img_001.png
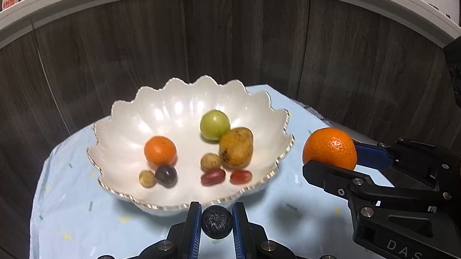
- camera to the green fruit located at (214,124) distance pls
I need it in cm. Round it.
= 30
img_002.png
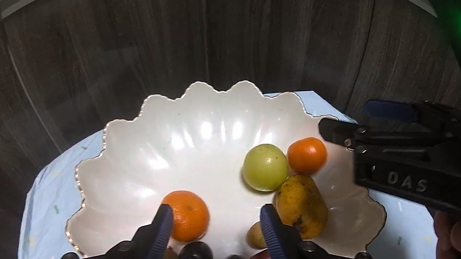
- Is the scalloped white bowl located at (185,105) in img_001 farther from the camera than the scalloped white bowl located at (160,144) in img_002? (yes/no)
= Yes.
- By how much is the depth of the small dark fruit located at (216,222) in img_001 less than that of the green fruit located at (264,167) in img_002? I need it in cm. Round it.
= 8
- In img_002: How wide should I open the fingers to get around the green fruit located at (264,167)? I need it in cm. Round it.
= 5
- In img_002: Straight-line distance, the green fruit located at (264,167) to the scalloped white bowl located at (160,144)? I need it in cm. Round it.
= 12
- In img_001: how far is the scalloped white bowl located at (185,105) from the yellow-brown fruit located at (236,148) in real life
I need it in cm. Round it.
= 16
